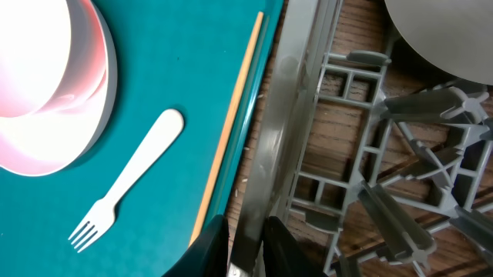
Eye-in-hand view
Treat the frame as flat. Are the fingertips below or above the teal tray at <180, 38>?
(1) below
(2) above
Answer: (1)
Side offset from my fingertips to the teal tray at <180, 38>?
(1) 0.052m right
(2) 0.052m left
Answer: (2)
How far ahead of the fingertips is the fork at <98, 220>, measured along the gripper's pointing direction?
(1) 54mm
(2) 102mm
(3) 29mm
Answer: (2)
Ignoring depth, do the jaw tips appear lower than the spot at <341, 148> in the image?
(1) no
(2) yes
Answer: (2)
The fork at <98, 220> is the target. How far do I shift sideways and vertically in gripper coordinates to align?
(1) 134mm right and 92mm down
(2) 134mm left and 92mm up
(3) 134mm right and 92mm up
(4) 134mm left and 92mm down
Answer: (4)
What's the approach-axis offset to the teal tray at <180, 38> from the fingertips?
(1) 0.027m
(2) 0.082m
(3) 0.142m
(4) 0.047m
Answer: (3)
